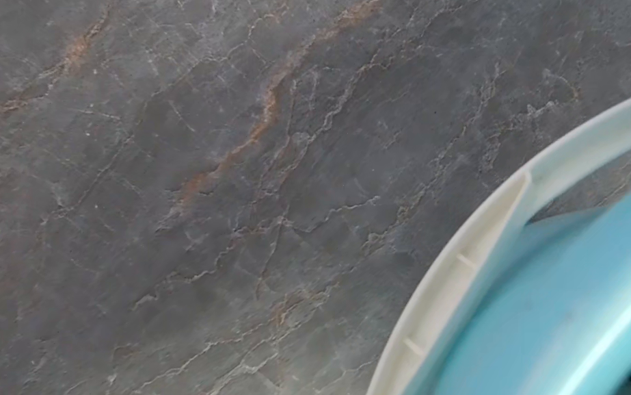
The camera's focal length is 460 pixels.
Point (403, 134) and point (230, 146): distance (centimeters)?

10.2

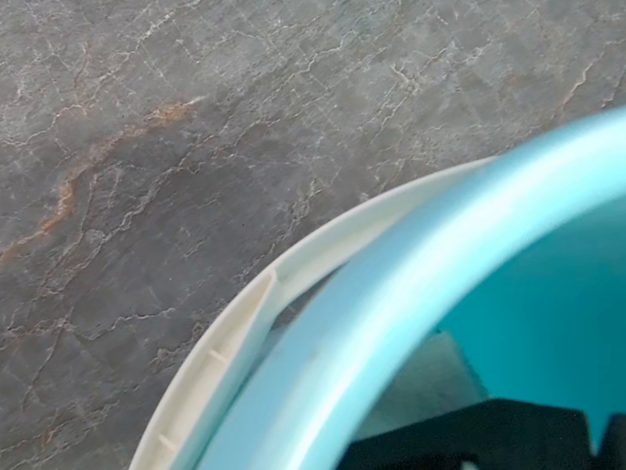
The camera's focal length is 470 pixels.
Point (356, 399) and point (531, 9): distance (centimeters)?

39.3

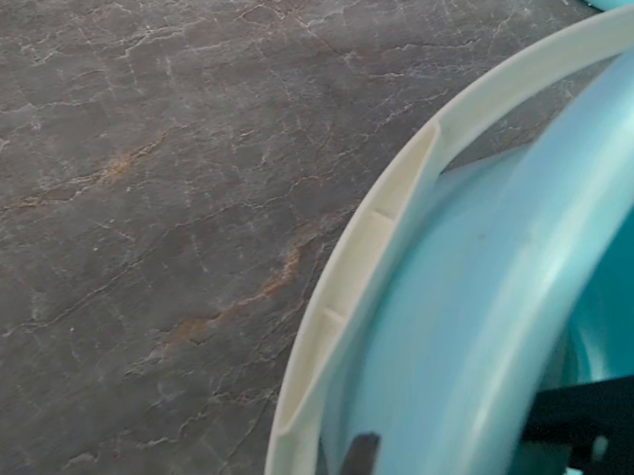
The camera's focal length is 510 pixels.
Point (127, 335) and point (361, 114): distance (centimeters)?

17.9

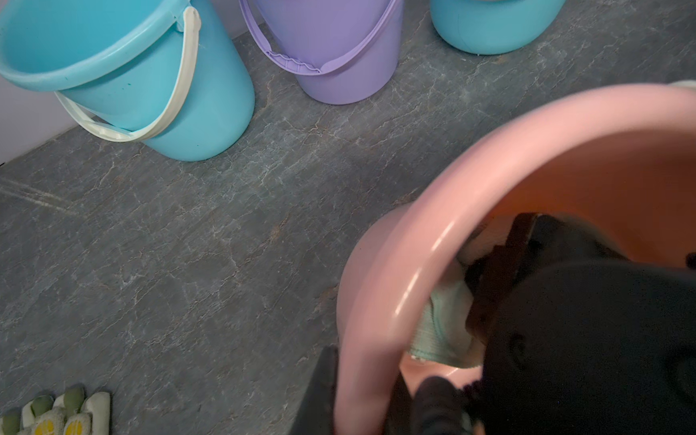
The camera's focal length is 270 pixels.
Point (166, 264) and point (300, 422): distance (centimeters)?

36.9

